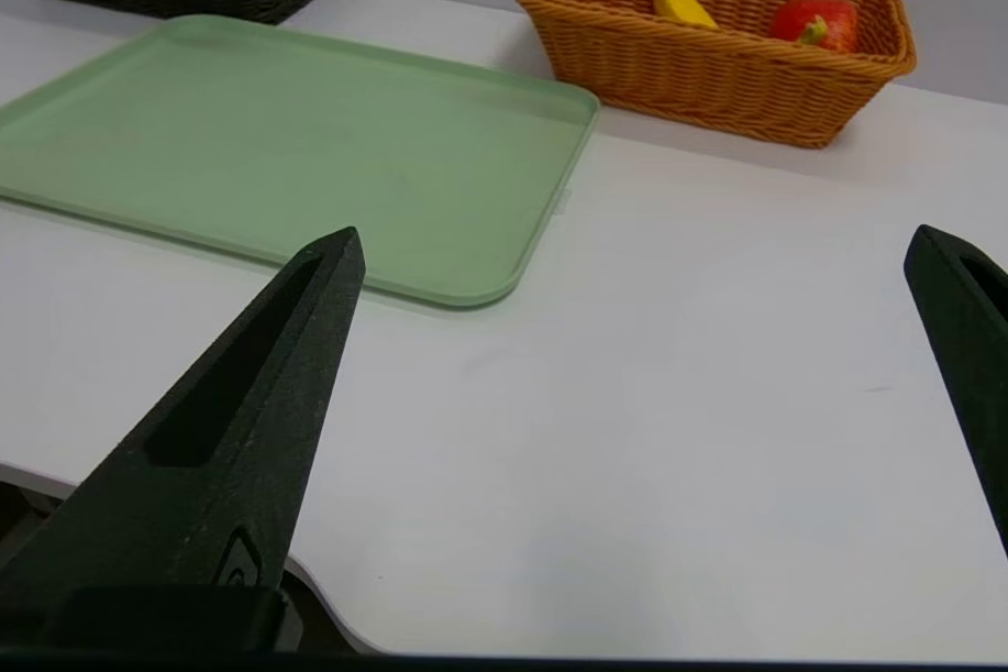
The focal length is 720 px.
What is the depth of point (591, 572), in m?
0.281
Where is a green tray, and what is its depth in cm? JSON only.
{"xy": [268, 151], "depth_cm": 48.3}
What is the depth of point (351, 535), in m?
0.285
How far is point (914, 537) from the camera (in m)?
0.304
